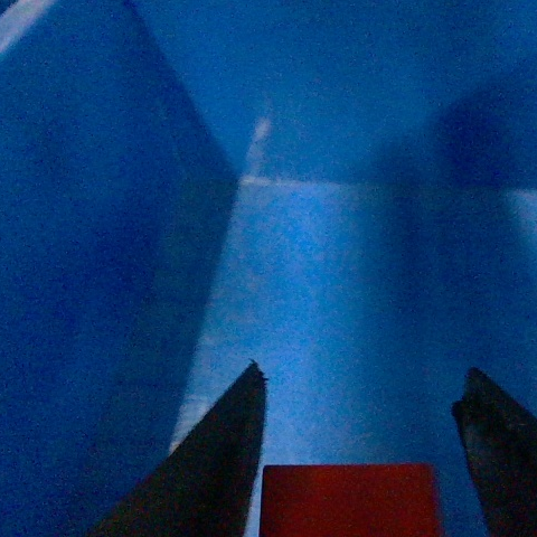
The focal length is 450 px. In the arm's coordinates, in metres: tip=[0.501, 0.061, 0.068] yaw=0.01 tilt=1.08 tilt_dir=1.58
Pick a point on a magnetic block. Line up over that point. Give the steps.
Magnetic block: pixel (351, 499)
Spot straight below the gripper: (341, 481)
Offset right in the image ≈ -0.003 m
Offset up in the image ≈ -0.025 m
Image right, in the arm's axes = (cos(yaw), sin(yaw)) = (cos(0.01), sin(0.01)) = (1.000, 0.010)
Image up, in the arm's axes = (-sin(yaw), cos(yaw)) = (-0.010, 1.000)
Move = offset right × image right + offset up × image up = -0.003 × (1.000, 0.010) + (-0.025) × (-0.010, 1.000) = (-0.003, -0.025) m
Goal = tip + move = (0.501, 0.061) + (-0.003, -0.025) = (0.498, 0.036) m
Length of the move = √((-0.003)² + (-0.025)²) = 0.025 m
Lined up to begin with (within 0.02 m)? 0.025 ≥ 0.02, so no
